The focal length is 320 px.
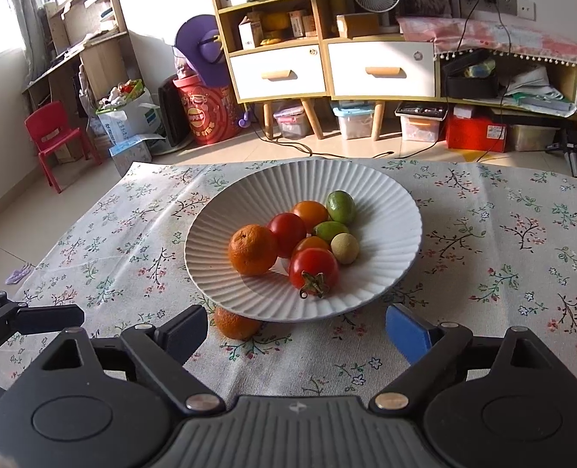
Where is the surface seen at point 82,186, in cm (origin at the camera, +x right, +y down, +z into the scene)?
(-110.5, -25.5, 144.9)

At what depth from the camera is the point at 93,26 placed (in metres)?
1.429

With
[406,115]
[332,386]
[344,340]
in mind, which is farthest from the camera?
[406,115]

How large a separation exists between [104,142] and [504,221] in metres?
1.885

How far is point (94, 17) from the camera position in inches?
54.34

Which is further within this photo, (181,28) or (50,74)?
(50,74)

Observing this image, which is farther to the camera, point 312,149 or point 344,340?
point 312,149

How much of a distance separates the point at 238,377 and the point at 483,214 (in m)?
0.273

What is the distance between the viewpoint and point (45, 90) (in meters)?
1.587

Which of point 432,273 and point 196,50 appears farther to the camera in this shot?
point 196,50

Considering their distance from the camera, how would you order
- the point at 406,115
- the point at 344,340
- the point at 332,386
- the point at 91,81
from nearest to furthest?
the point at 332,386 < the point at 344,340 < the point at 406,115 < the point at 91,81

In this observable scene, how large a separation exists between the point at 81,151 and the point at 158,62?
0.865 metres

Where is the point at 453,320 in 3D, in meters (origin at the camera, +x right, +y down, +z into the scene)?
(0.122, 0.065, 0.209)

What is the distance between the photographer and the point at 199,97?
4.152 ft

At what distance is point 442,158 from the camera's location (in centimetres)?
97.9

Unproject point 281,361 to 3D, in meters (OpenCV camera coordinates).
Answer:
(-0.006, 0.092, 0.219)

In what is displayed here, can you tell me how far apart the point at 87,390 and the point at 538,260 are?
317mm

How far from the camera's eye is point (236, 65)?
3.549 feet

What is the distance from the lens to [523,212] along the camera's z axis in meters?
0.272

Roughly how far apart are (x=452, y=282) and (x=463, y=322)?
0.040m

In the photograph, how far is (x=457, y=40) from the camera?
0.761 m

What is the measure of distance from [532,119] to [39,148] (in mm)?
2453

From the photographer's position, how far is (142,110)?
4.730ft
